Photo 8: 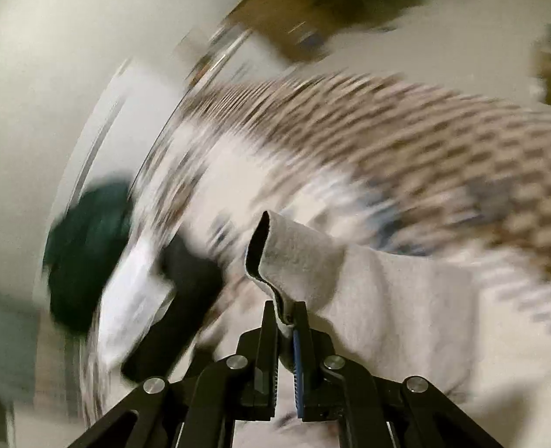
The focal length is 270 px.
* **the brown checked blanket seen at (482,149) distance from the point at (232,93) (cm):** 86.5
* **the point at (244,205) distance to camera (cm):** 50.6
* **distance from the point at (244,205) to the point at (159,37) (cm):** 177.8
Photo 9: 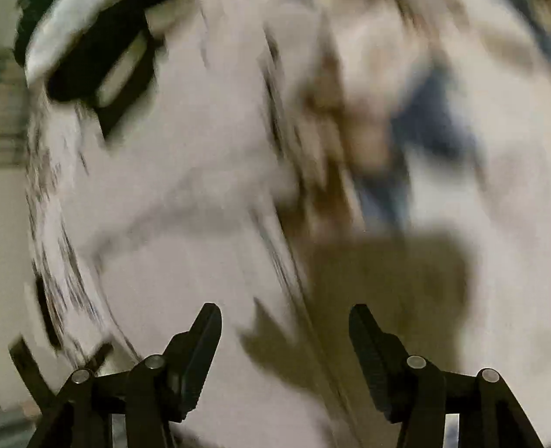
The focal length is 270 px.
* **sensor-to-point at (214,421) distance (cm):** 26.5
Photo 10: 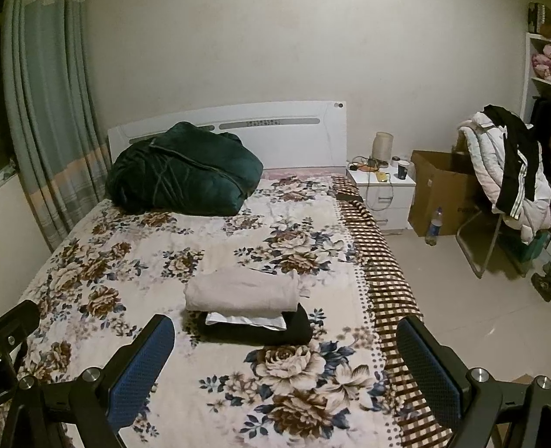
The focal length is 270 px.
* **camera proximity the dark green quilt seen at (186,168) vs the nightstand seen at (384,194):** dark green quilt
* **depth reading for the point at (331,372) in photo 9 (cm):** 17.0
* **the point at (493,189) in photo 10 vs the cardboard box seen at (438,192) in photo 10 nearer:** point at (493,189) in photo 10
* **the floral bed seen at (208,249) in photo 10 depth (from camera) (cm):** 100.8
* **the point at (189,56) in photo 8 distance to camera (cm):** 159.2
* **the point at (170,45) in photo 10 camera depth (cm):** 129.2
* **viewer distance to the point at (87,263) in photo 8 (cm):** 112.2
